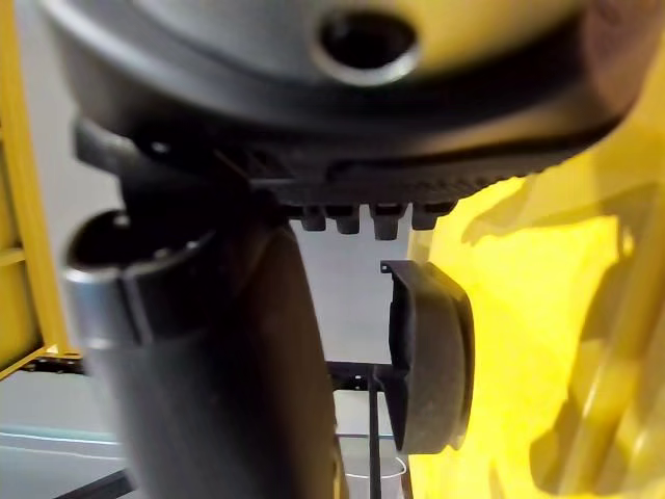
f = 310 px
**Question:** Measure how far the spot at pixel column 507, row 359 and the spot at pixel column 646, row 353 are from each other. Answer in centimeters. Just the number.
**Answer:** 7.9

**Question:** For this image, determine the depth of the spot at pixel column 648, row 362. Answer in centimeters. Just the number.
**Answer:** 8.4

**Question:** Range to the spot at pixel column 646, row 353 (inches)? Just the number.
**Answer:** 3.4

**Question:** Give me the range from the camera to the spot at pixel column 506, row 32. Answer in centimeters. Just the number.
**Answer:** 4.6

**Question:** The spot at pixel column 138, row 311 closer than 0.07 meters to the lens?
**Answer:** Yes.

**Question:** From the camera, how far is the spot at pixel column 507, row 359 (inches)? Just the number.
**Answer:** 6.3

